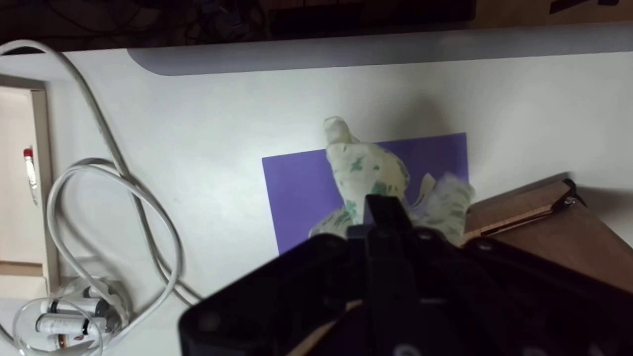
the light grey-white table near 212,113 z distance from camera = 45.8 cm.
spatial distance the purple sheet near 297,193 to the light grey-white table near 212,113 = 14.7 cm.
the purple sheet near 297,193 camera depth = 47.9 cm.
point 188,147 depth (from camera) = 47.1 cm.
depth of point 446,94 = 43.8 cm.
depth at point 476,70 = 42.9 cm.
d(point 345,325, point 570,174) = 48.3 cm.
